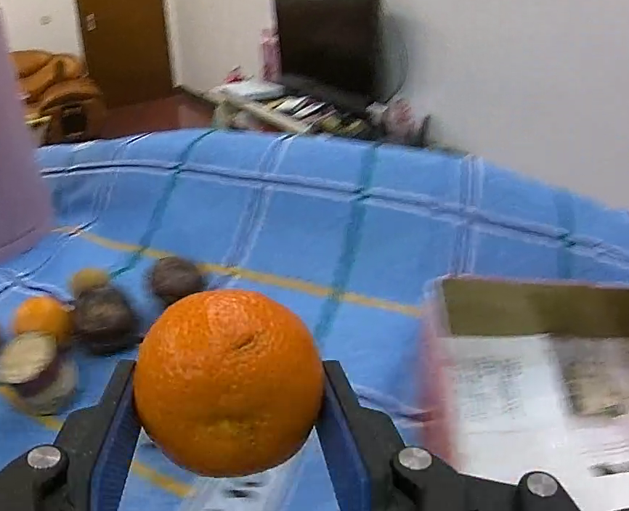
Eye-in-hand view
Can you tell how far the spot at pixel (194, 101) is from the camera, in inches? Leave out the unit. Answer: 158.3
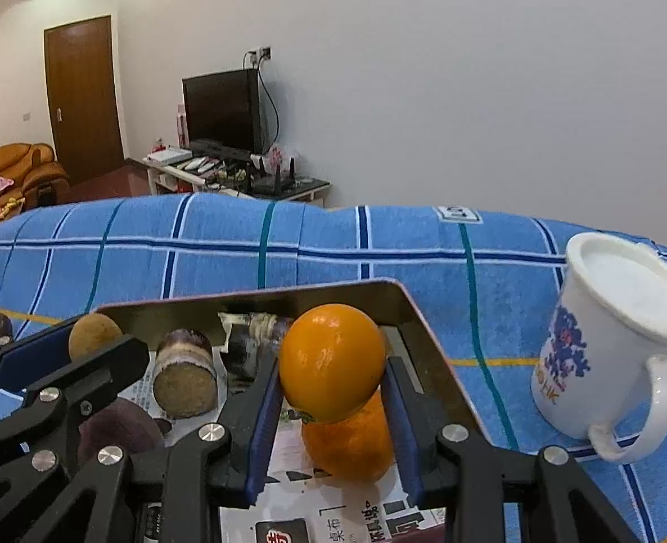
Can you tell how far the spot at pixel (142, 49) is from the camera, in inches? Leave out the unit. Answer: 98.1
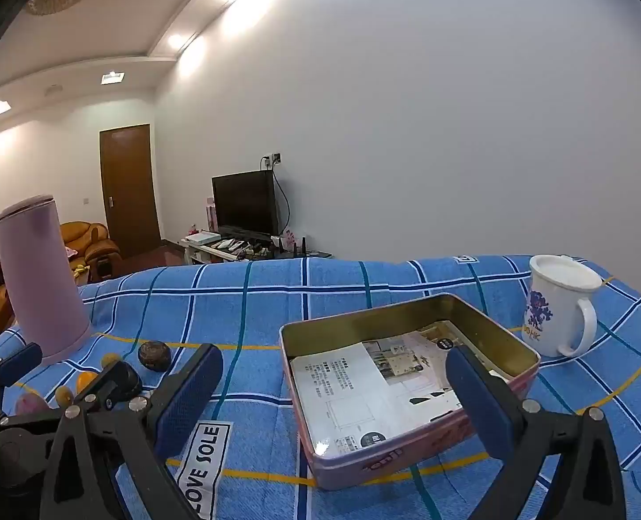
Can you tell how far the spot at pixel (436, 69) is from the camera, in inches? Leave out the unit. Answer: 37.8
